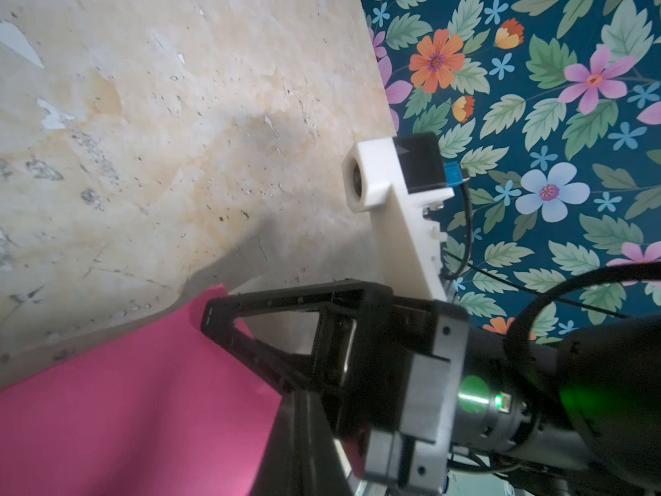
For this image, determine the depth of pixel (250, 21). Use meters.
The camera is 0.222 m from pixel (250, 21).

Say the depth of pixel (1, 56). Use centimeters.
Around 9.6 cm.

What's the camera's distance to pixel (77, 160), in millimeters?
110 mm.

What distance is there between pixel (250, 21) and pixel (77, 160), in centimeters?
The distance is about 18.3 cm.

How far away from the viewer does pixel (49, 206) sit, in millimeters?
It's about 100 mm away.

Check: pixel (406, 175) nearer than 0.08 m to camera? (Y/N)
N

